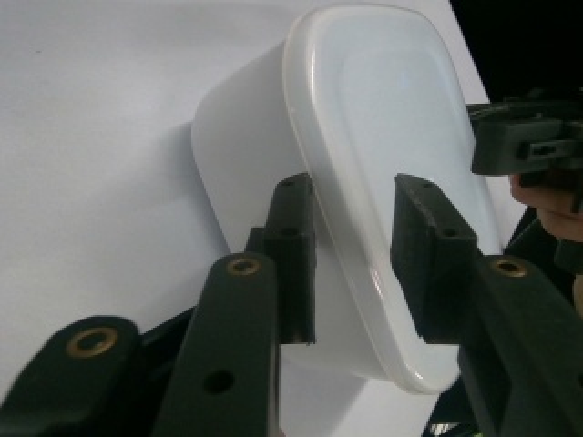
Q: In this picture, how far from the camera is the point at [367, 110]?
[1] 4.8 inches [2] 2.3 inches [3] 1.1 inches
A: 1
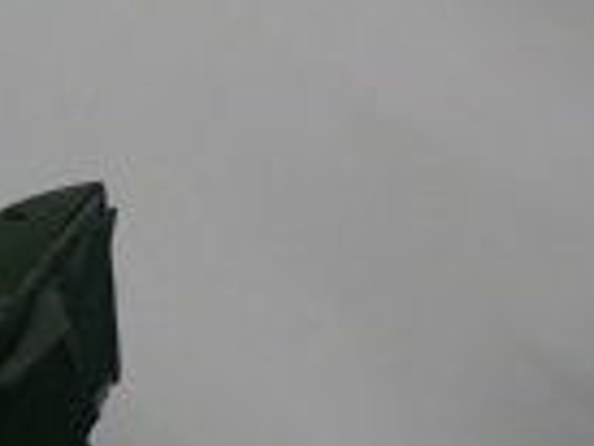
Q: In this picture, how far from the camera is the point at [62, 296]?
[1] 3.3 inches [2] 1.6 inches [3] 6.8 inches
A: 1
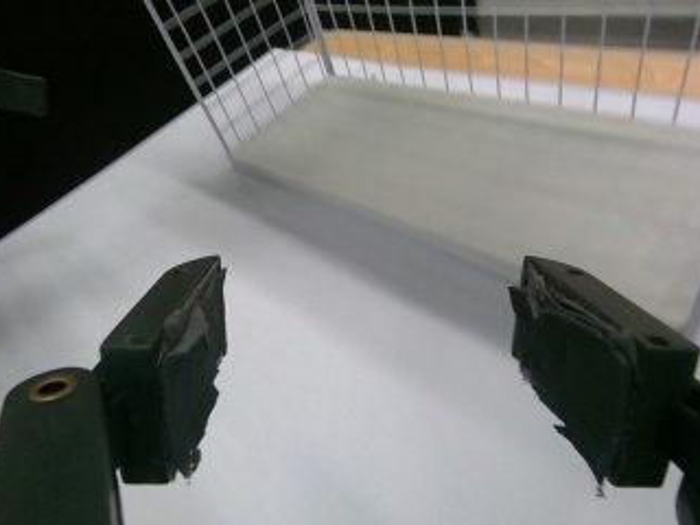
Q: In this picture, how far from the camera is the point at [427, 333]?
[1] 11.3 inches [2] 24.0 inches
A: 1
